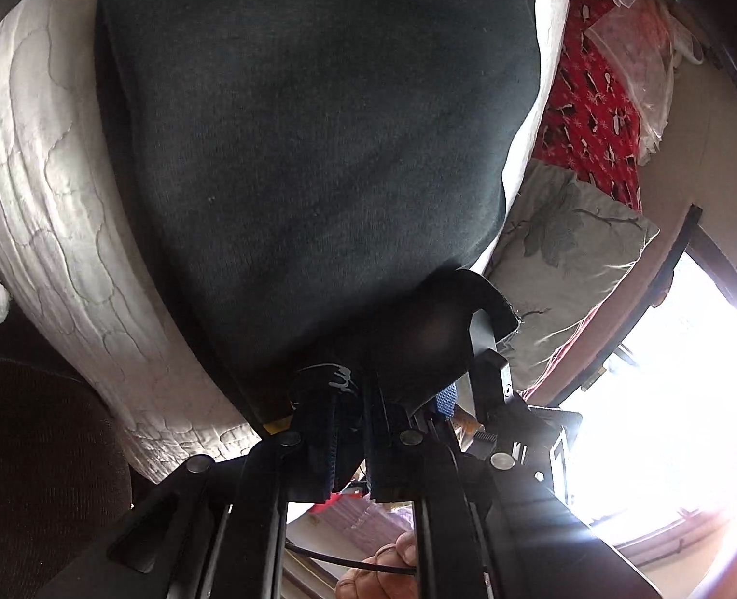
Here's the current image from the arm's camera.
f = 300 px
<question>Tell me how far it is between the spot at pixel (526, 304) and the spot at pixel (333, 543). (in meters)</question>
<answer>2.301</answer>
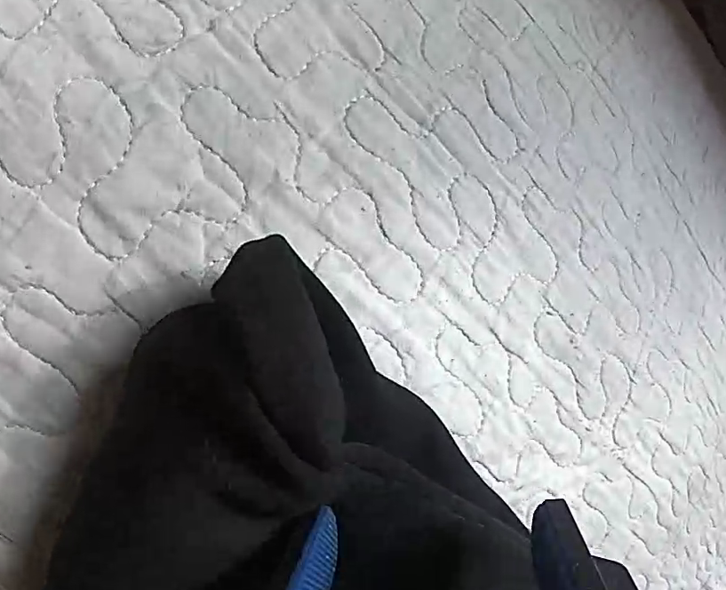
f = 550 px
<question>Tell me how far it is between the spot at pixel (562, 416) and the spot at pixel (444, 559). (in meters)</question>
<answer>0.085</answer>
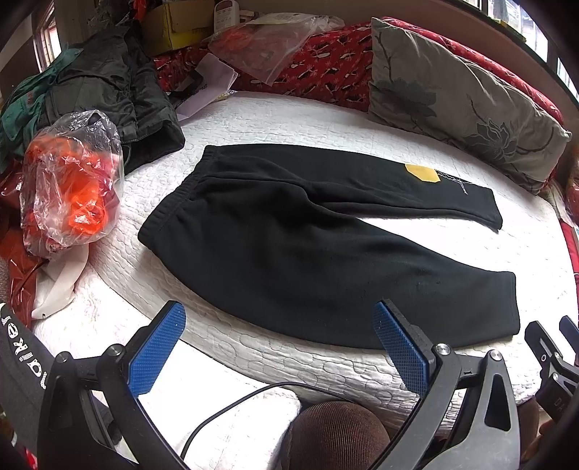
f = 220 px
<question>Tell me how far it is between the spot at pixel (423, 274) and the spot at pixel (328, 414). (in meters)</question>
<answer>0.199</answer>
